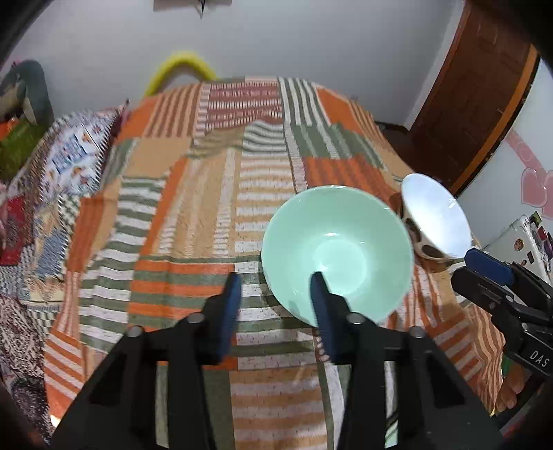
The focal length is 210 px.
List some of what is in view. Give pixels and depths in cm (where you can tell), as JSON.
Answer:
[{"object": "mint green bowl", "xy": [337, 251], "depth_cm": 23.0}, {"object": "patterned pillow", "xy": [73, 152]}, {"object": "yellow curved tube", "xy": [183, 59], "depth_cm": 81.7}, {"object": "striped patchwork blanket", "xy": [194, 215], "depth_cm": 25.0}]

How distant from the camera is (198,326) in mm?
72

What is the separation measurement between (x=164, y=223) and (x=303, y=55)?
1374mm

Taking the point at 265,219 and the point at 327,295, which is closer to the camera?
the point at 327,295

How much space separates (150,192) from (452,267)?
1.520 ft

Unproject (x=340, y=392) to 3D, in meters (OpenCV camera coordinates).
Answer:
(0.056, 0.150, 0.139)

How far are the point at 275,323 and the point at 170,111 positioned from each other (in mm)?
502

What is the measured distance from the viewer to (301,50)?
39.55 inches

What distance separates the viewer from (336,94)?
1.763ft

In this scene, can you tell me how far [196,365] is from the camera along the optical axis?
0.053 m

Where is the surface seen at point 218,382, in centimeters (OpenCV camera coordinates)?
(-5.4, 14.5, 14.9)

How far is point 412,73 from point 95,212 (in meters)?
2.304

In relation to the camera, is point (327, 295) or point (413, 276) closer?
point (327, 295)

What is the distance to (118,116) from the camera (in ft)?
1.313

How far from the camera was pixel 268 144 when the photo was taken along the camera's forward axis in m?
0.357

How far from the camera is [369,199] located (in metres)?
0.212

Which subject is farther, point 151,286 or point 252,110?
point 252,110

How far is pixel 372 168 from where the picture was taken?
0.348 meters
